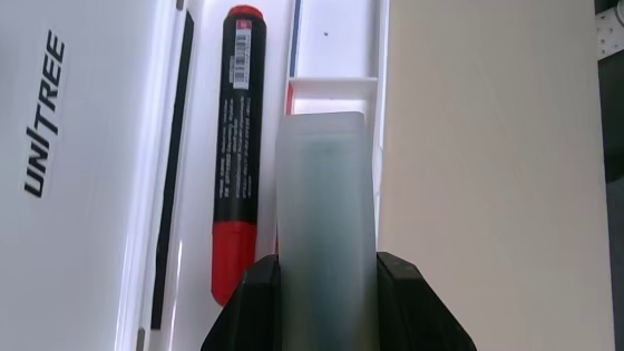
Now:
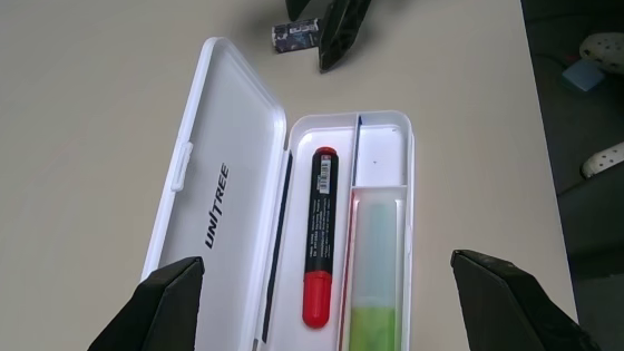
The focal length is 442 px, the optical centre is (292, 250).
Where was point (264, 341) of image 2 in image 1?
[156, 328]
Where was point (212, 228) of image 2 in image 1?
[38, 161]
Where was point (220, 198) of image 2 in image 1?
[50, 102]
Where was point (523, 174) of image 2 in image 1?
[553, 63]
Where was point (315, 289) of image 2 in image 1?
[229, 250]
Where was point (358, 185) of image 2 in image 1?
[298, 75]
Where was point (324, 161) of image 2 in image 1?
[241, 30]
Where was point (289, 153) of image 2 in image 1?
[186, 15]
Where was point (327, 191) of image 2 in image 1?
[245, 84]
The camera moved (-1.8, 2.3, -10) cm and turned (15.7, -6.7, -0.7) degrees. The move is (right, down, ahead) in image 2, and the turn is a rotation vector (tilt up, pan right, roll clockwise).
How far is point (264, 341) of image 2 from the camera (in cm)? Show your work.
In image 1: (156, 328)
Lens distortion: small
With the camera's turn undone = (156, 328) rotated by (-15.7, 6.7, 0.7) degrees = (200, 457)
Shift in y = 457 - 341 = 116 px
Pixels from centre = 457 - 250 = 207 px
Depth = (focal length · move down - pixels from centre · move ahead) / shift = (442 · 2.3 - 207 · (-10)) / 116 = (1016.6 - (-2070)) / 116 = 3086.6 / 116 = 26.6 cm
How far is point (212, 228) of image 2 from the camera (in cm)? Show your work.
In image 1: (38, 161)
Lens distortion: small
With the camera's turn undone = (38, 161) rotated by (-15.7, 6.7, 0.7) degrees = (107, 282)
Shift in x = 107 - 212 = -105 px
Pixels from centre = 107 - 292 = -185 px
Depth = (focal length · move right - pixels from centre · move ahead) / shift = (442 · (-1.8) - (-185) · (-10)) / (-105) = (-795.6 - 1850) / (-105) = -2645.6 / (-105) = 25.2 cm
